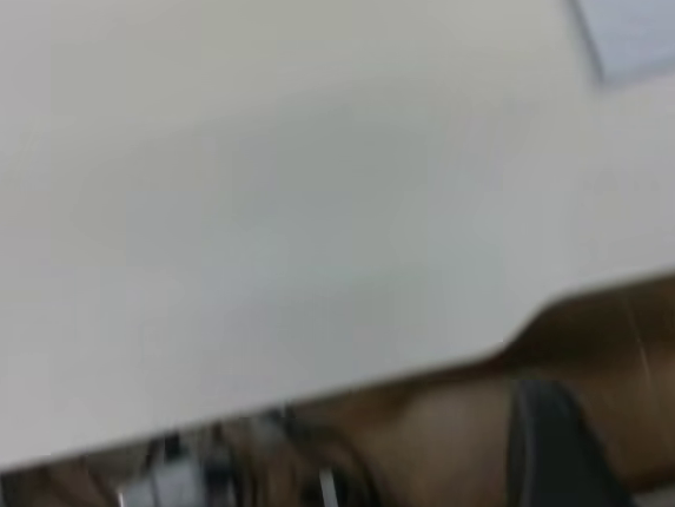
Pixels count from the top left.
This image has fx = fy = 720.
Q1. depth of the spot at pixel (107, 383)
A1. ~446 millimetres.

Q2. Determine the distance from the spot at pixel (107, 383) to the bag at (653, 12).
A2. ~414 millimetres.

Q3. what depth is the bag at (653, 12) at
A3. ~460 millimetres.

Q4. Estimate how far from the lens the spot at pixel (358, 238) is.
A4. ~450 millimetres.

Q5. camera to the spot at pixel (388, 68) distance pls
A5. ~470 millimetres.

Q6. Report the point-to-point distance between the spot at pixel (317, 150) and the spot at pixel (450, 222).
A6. ~97 millimetres.

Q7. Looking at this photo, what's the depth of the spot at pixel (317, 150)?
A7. ~464 millimetres.

